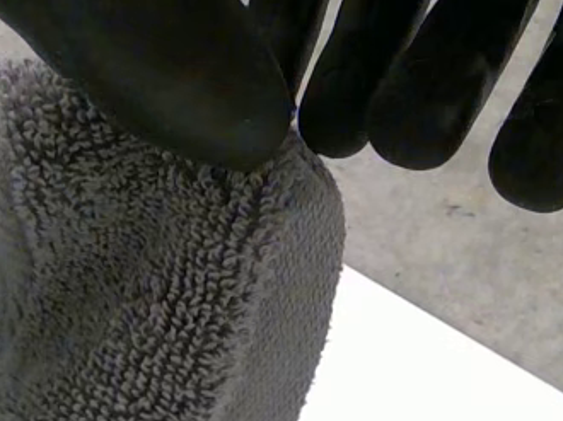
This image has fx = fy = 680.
<question>How far into the scene is the surface at (451, 300), counting from the camera?
A: 23 cm
B: 68 cm
C: 118 cm
D: 39 cm</question>
<answer>B</answer>
<question>Which of the two, the surface at (459, 167) or the surface at (417, 409), is further from the camera?
A: the surface at (417, 409)
B: the surface at (459, 167)</question>
<answer>B</answer>
<question>Say whether the surface at (372, 193) is located less than 30 cm from the camera that shot this.
A: No
B: Yes</question>
<answer>A</answer>
<question>How far does the camera sit from the surface at (398, 331)?
A: 129 cm
B: 14 cm
C: 61 cm
D: 29 cm</question>
<answer>C</answer>
<question>The surface at (417, 409) is how far from the surface at (459, 167)?
A: 26 cm
B: 45 cm</question>
<answer>A</answer>
<question>What's the camera's distance to the surface at (348, 200)?
A: 126 cm
B: 231 cm
C: 69 cm</question>
<answer>C</answer>
<question>depth of the surface at (483, 239)
A: 42 cm
B: 27 cm
C: 66 cm
D: 18 cm</question>
<answer>C</answer>
<question>what is distance between the surface at (483, 239) and the surface at (398, 331)
A: 28 cm
B: 6 cm
C: 13 cm
D: 3 cm</question>
<answer>C</answer>
